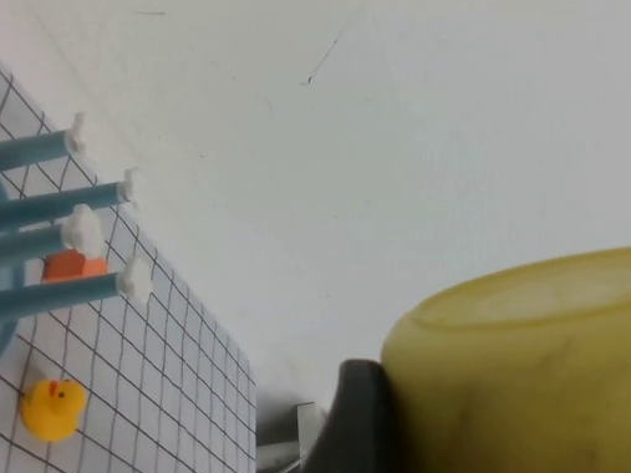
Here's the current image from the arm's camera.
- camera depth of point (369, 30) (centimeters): 66.8
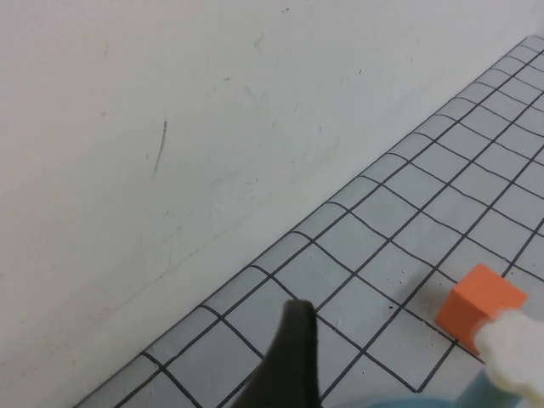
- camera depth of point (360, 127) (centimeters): 47.5
